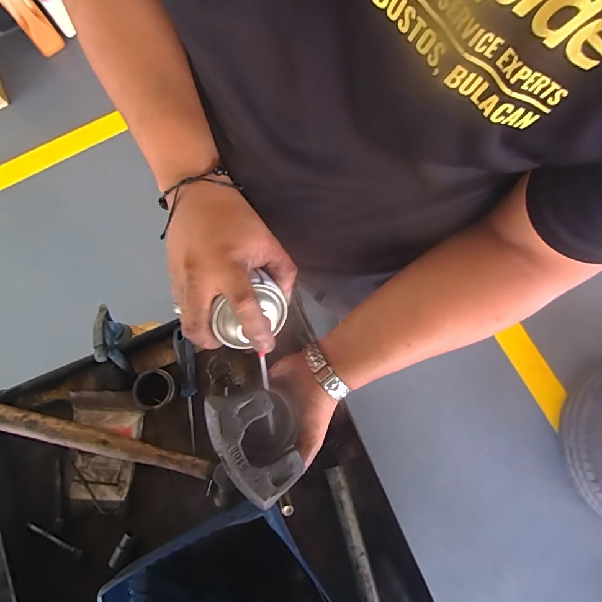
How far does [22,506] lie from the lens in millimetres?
471

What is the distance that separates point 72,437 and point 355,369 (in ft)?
1.24

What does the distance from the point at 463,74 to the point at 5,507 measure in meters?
0.65

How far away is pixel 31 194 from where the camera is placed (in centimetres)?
149.5

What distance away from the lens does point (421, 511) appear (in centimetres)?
126.4

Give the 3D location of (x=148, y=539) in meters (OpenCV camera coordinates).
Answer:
(-0.197, 0.309, 0.480)

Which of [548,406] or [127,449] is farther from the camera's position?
[548,406]

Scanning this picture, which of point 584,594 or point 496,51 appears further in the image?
point 584,594

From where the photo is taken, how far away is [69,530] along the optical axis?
472 mm

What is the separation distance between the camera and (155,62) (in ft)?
0.94

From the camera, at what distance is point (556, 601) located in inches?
45.60

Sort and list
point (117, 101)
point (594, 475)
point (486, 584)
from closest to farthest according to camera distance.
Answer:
point (117, 101)
point (594, 475)
point (486, 584)

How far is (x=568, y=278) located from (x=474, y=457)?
3.991 feet

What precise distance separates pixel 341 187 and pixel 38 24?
1.91 meters

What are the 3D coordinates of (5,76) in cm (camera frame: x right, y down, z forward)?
(-122.2, -93.2, 153.4)

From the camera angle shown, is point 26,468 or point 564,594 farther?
point 564,594

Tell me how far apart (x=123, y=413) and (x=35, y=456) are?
126 mm

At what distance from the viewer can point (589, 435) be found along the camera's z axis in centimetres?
109.9

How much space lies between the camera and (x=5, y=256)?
149.1 centimetres

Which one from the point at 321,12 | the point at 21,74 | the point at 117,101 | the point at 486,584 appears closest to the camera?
the point at 321,12

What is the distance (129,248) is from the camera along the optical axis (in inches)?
64.14

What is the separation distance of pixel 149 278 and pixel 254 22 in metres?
1.58

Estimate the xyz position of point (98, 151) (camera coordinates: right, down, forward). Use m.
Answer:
(-0.846, -0.623, 1.546)
